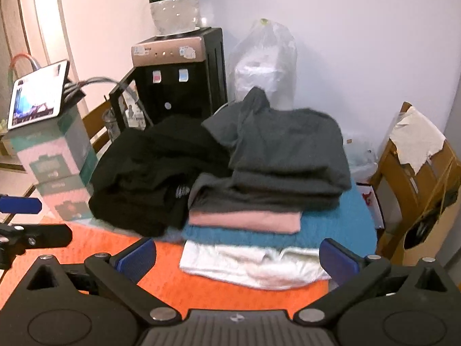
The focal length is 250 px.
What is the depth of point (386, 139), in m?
1.02
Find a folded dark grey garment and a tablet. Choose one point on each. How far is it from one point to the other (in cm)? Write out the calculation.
Folded dark grey garment: pixel (288, 149), depth ~ 37.9 cm
Tablet: pixel (38, 93), depth ~ 42.9 cm
Offset across the image ~ 55.6 cm
Depth offset = 42.9 - 37.9 = 5.0 cm
Total distance = sqrt(offset across the image**2 + depth offset**2) = sqrt(55.6**2 + 5.0**2) = 55.8 cm
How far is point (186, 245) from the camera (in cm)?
49.1
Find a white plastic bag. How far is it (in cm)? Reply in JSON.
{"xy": [264, 64], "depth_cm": 64.0}
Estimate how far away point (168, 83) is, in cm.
86.2
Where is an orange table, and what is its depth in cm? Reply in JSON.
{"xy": [210, 292], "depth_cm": 45.4}
